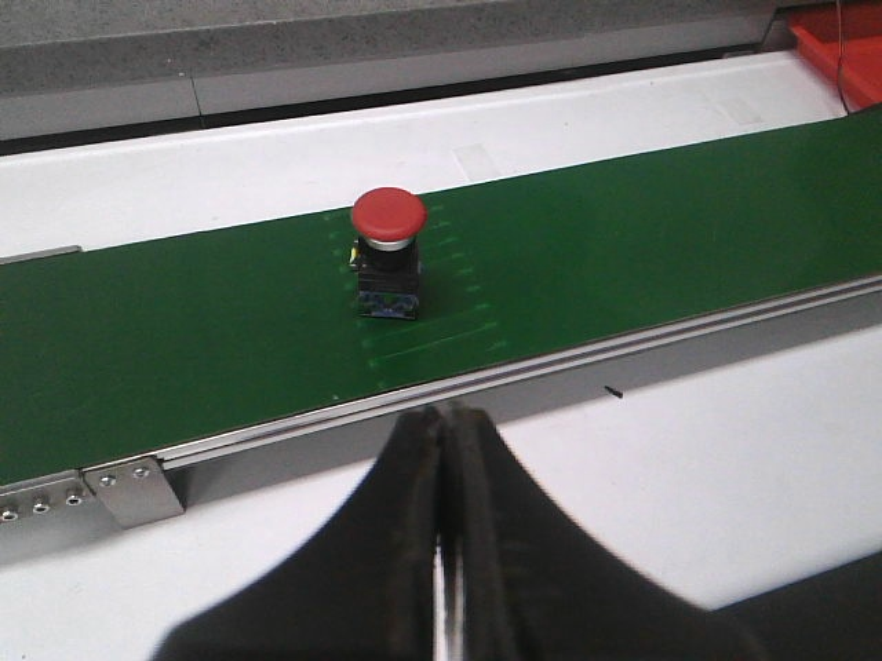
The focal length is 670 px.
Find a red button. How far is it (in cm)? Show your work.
Position in the image: (387, 214)
Edge pixels: (352, 214), (426, 214)
Size in pixels = 426 - 352 = 74 px
Real size ≈ 3.8 cm
Depth = focal length × real size / size in pixels = 670 × 3.8 / 74 = 34.4 cm
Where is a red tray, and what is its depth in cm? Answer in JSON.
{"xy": [813, 24], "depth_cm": 71.9}
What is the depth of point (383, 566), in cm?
7.0
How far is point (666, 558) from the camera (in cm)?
38.3
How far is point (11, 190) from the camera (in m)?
0.540
